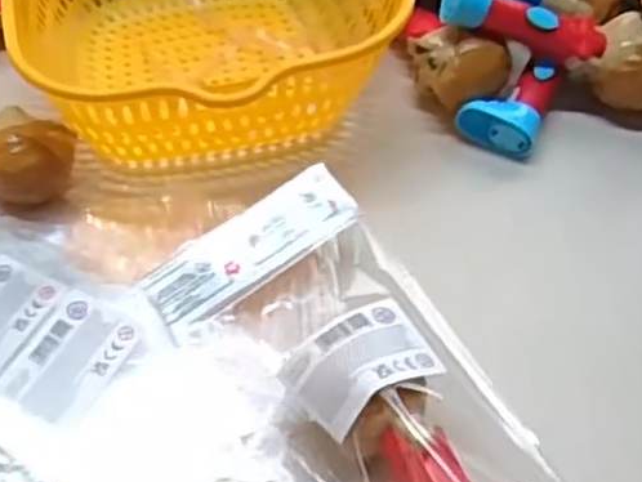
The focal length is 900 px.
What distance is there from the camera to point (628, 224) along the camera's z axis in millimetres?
443

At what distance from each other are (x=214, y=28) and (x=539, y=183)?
0.670ft

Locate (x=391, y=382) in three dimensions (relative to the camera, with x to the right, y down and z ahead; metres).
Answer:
(0.024, 0.050, 0.332)

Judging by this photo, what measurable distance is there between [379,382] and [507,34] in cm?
21.2

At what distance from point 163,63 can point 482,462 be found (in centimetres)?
28.9

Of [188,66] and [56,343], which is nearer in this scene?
[56,343]

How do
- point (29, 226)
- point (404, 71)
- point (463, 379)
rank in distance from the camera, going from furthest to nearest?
1. point (404, 71)
2. point (29, 226)
3. point (463, 379)

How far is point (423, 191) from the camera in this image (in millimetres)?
464

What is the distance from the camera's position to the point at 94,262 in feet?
1.343

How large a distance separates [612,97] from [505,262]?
4.12 inches

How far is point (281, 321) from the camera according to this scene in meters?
0.400

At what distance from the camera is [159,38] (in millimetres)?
521

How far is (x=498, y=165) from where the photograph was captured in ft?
1.532

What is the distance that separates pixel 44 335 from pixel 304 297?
117 mm

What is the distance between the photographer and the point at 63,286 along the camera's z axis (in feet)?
1.305

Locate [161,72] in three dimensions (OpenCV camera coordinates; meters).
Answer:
(-0.090, -0.096, 0.501)

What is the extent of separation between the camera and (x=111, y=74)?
50.1cm

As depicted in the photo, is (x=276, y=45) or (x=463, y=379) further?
(x=276, y=45)

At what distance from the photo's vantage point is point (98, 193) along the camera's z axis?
0.446 metres

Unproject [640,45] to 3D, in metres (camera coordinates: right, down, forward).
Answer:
(0.154, -0.096, 0.461)

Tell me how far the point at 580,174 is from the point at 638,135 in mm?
42

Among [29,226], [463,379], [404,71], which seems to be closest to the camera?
[463,379]
